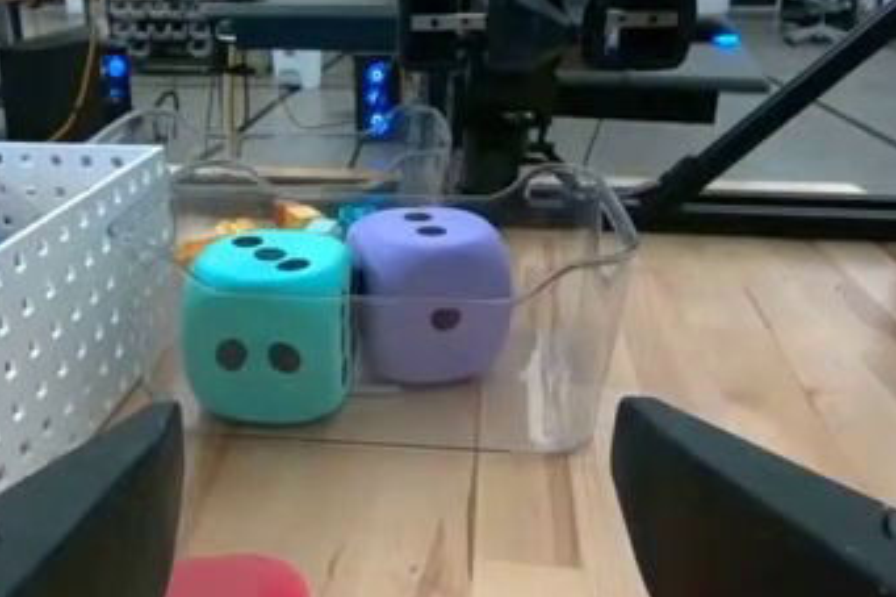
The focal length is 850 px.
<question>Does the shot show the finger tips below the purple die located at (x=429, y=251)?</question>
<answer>yes</answer>
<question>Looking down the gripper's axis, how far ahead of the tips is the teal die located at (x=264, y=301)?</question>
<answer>288 mm</answer>
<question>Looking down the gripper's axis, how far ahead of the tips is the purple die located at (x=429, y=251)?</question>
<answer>335 mm</answer>
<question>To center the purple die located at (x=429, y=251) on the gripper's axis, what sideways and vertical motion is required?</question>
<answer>right 43 mm / down 82 mm</answer>
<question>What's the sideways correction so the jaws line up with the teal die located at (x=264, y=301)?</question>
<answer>left 42 mm</answer>
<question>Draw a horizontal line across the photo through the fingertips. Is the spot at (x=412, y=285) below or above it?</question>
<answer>above</answer>
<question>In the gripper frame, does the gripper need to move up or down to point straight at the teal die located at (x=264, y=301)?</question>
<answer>down</answer>
